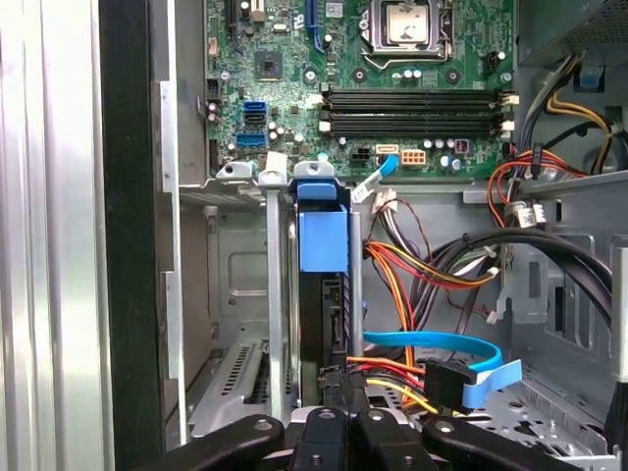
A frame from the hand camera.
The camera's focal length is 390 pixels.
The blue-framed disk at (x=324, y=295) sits 7.0 inches from the camera.
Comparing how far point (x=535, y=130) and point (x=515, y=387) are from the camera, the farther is point (x=535, y=130).
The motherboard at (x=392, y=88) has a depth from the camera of 12.2 inches.
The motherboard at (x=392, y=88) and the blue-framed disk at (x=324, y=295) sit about 8.2 inches from each other.
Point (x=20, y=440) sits 12.9 inches from the camera.
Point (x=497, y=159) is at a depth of 12.5 inches.
